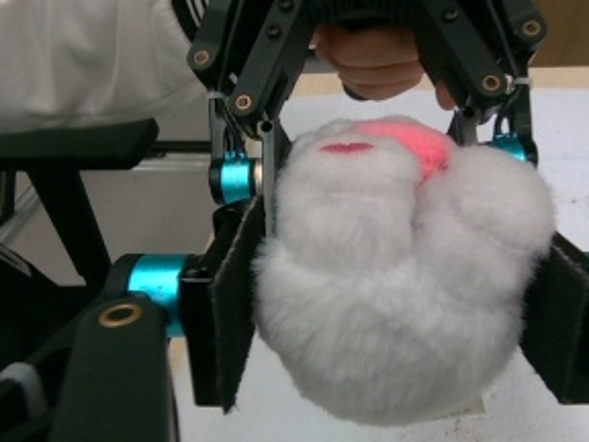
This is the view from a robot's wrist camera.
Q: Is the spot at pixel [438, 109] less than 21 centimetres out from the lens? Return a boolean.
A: False
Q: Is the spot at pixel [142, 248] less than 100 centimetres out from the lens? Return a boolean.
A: False
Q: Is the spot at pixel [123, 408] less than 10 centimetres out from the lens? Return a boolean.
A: True
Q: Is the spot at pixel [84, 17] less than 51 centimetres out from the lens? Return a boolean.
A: True
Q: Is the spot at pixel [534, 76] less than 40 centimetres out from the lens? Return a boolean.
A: False
